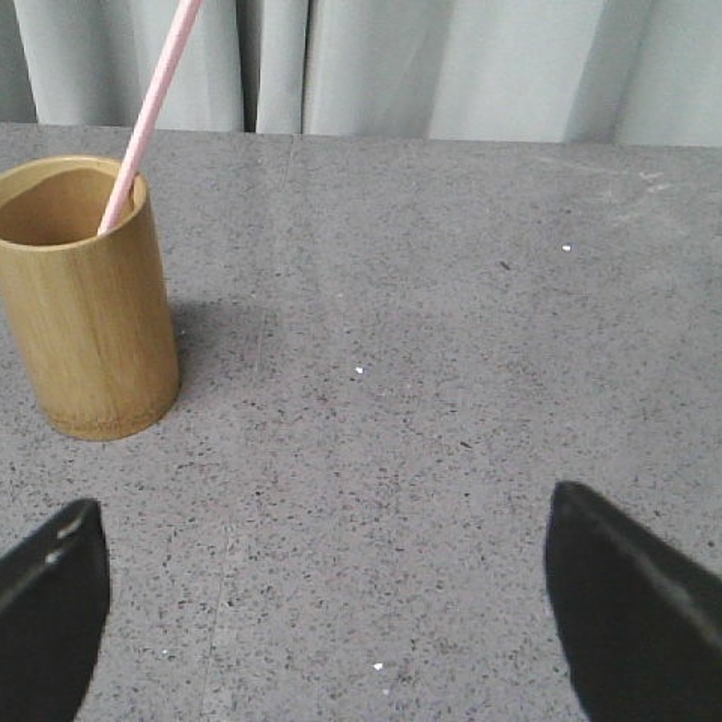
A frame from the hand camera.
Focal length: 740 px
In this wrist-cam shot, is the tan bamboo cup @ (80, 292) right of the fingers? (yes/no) No.
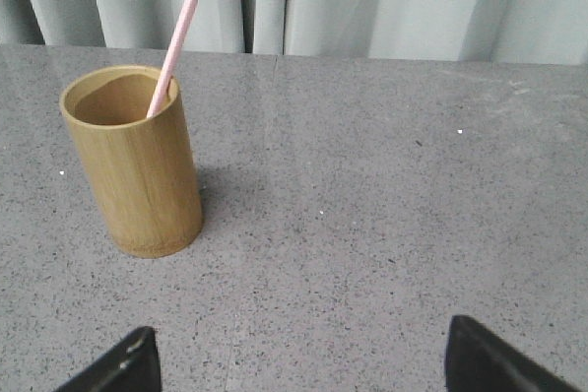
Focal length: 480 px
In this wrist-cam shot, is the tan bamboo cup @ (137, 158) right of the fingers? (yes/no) No.
